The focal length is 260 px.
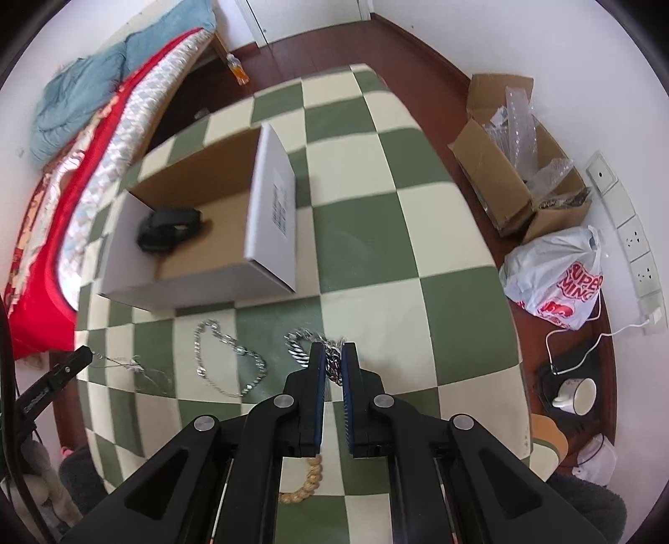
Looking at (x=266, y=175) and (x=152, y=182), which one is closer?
(x=266, y=175)

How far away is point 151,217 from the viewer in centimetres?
20.6

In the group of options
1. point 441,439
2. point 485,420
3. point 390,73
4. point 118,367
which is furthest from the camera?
point 390,73

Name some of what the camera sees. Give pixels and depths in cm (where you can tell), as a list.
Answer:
- box (272, 209): 16.8 cm
- thick chain (302, 341)
- thin wire necklace (138, 368)
- checked table (439, 234): 19.4 cm

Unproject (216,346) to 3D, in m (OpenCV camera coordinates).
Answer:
(-0.102, 0.055, 0.207)

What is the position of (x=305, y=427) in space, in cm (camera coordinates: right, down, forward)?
(-0.8, 4.3, 7.0)

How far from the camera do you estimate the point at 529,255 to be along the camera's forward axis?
48.6 centimetres

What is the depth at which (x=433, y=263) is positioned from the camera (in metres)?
0.189

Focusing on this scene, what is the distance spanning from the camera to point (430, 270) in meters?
0.188

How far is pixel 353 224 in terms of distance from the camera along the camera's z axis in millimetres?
212

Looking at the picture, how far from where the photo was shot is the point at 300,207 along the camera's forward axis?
0.747 feet

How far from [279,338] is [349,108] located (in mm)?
268

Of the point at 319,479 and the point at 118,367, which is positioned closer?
the point at 319,479

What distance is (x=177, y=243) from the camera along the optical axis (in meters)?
0.246

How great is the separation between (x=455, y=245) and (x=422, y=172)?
0.078 meters

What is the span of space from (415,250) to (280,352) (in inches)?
5.18

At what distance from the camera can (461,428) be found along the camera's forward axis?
0.063 meters

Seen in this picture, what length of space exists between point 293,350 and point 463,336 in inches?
5.06
